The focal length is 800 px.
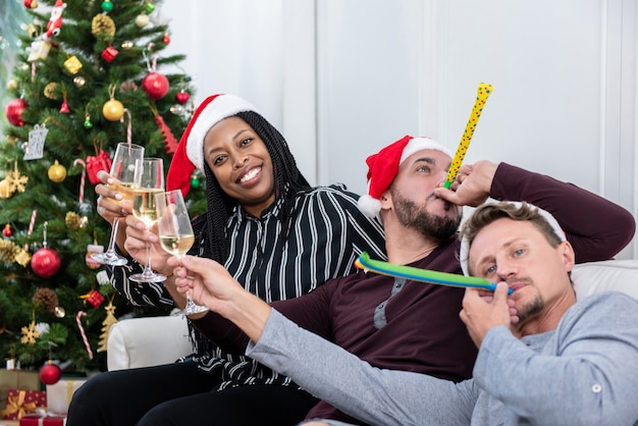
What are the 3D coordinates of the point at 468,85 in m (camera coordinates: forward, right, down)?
(2.65, 0.49, -0.42)

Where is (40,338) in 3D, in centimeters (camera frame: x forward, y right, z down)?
(350, -122, 55)

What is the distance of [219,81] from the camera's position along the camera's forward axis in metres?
4.39

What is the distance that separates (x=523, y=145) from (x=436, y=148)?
1.42 feet

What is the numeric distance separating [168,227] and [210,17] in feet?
9.98

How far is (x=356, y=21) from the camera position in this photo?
337 centimetres

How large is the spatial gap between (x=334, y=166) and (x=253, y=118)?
1038mm

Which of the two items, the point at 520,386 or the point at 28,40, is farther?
the point at 28,40

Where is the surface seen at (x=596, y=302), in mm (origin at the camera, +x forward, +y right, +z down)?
(1348, 468, 150)

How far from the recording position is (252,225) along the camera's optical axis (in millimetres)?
2467

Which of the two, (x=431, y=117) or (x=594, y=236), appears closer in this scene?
(x=594, y=236)

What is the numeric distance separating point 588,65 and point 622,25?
5.3 inches

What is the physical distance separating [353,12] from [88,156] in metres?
1.30

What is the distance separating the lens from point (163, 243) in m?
1.73

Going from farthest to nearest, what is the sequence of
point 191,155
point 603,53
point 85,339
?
point 85,339 → point 191,155 → point 603,53

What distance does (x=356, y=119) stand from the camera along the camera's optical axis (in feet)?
11.2

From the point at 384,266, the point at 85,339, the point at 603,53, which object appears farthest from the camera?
the point at 85,339

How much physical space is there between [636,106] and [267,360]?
125 cm

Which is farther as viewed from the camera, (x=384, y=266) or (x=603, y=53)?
(x=603, y=53)

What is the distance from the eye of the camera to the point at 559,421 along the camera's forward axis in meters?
1.22

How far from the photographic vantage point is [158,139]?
3469 mm

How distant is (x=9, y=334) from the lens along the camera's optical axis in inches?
146

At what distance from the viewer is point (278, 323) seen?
155cm
